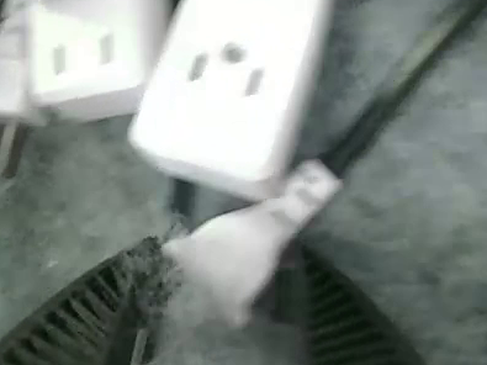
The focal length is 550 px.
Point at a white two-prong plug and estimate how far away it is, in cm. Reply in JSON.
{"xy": [234, 250], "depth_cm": 12.4}
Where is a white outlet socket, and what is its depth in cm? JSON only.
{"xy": [232, 82], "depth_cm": 11.4}
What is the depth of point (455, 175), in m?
0.12
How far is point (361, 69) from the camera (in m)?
0.13
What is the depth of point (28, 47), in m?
0.14
